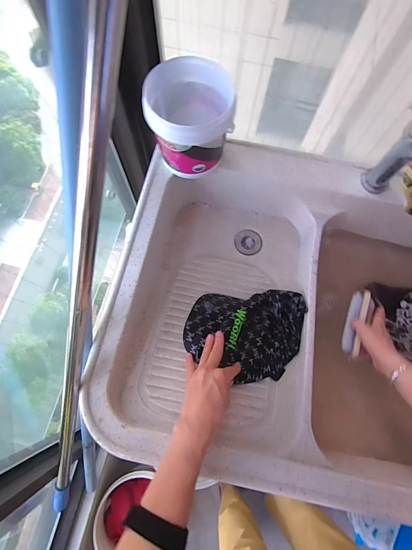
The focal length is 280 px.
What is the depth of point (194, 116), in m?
0.44
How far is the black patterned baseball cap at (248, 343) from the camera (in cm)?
53.4
